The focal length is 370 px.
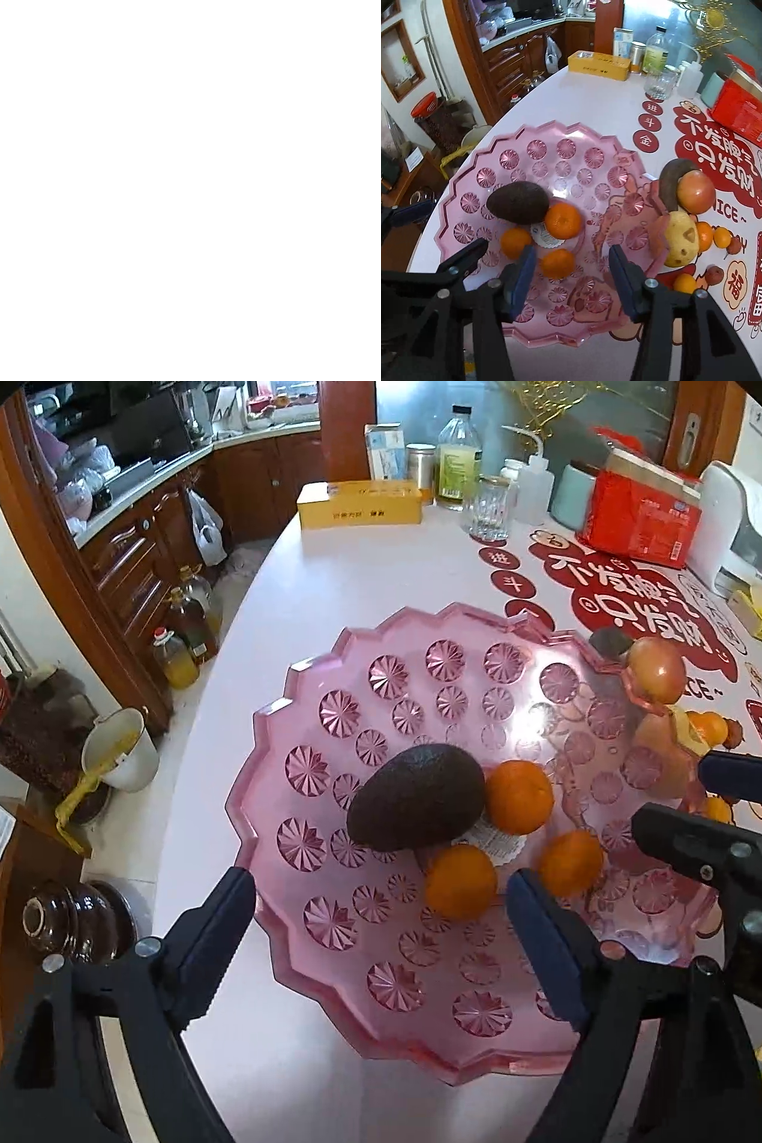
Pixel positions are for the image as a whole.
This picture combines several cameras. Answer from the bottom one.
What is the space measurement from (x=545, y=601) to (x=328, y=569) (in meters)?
0.257

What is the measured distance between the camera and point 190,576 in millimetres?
1230

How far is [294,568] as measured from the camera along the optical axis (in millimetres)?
401

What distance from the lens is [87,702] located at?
95.8 cm

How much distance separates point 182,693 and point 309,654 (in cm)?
121.0

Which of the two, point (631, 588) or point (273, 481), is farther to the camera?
point (273, 481)

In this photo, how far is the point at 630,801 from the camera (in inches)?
8.03

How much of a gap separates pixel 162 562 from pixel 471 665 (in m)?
1.476

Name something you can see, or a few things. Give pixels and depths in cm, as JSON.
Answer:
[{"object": "dark avocado", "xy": [415, 804], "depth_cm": 18.5}, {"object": "pink tray", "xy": [318, 933], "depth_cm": 15.2}, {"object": "orange", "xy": [461, 880], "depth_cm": 17.7}]

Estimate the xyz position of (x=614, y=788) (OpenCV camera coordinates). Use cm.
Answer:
(15.9, 1.7, 21.4)

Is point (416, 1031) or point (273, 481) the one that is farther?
point (273, 481)

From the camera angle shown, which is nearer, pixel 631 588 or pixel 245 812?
pixel 245 812

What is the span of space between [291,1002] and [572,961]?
0.559ft

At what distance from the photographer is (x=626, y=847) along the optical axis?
195 millimetres

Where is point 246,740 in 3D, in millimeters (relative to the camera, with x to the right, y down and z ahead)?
(-102, -17, 268)

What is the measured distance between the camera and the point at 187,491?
116.9 cm

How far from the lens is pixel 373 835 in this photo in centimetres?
18.4

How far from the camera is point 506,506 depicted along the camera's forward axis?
43.2cm
